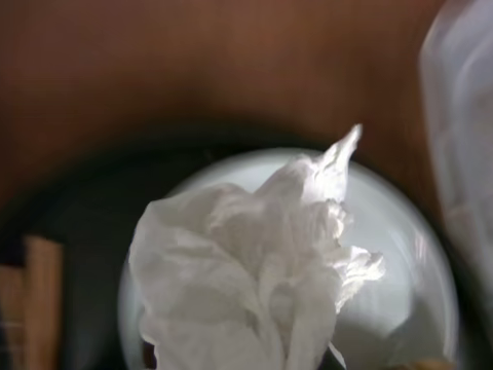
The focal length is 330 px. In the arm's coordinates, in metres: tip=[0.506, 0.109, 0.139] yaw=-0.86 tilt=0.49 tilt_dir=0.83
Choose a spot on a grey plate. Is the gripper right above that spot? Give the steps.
Grey plate: pixel (397, 320)
Spot straight below the gripper: (286, 245)
Gap right in the picture ≈ 0.077 m
Gap up in the picture ≈ -0.050 m
Picture right, in the arm's axes = (cos(yaw), sin(yaw)) = (cos(-0.86), sin(-0.86)) = (0.652, -0.758)
Picture up, in the arm's axes = (-sin(yaw), cos(yaw)) = (0.758, 0.652)
Move = gap right × picture right + gap up × picture up = 0.077 × (0.652, -0.758) + (-0.050) × (0.758, 0.652) = (0.012, -0.091) m
New position = tip + move = (0.506, 0.109) + (0.012, -0.091) = (0.518, 0.018) m
Length of the move = √(0.012² + (-0.091)²) = 0.092 m
Lined up (within 0.02 m)? 0.092 ≥ 0.02, so no
